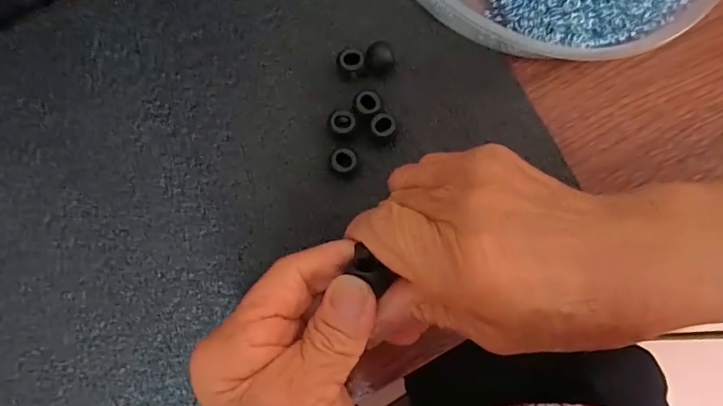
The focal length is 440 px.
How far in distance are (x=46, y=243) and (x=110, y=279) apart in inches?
1.64

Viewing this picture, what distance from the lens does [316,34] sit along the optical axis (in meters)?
0.27

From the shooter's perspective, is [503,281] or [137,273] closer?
[503,281]

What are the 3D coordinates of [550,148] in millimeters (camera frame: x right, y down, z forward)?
(111, -32, 257)

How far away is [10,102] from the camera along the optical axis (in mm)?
258

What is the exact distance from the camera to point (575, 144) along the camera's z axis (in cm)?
27.0

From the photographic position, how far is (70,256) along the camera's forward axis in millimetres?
243

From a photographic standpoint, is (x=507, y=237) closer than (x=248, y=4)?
Yes

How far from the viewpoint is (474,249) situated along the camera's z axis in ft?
0.44

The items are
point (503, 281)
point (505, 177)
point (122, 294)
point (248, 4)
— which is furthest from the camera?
point (248, 4)

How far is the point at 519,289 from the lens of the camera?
5.36 inches

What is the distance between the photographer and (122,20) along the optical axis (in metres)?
0.27

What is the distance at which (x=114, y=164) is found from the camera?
25.3cm

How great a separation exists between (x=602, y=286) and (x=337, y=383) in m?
0.10

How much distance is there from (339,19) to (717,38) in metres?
0.24

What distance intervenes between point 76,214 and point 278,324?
0.16 metres

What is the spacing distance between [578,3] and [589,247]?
17.0cm

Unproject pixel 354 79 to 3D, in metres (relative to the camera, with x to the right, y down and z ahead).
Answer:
(-0.004, -0.073, 0.258)

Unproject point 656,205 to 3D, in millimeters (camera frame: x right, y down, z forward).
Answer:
(106, 1, 158)

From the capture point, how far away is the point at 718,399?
841 millimetres

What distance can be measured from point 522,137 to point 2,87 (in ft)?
1.01

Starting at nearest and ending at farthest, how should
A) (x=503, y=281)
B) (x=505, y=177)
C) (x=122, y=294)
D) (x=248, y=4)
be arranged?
(x=503, y=281) → (x=505, y=177) → (x=122, y=294) → (x=248, y=4)

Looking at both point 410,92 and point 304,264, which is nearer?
point 304,264
